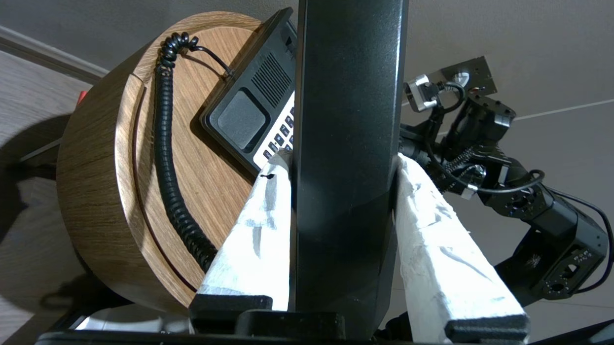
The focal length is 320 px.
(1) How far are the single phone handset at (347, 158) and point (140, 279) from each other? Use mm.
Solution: 279 mm
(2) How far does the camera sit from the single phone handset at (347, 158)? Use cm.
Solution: 12.0 cm
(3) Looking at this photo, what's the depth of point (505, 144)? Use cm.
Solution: 91.5 cm
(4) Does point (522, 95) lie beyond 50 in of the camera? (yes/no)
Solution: no
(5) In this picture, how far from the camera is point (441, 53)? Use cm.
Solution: 65.2 cm
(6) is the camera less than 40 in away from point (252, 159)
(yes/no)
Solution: yes
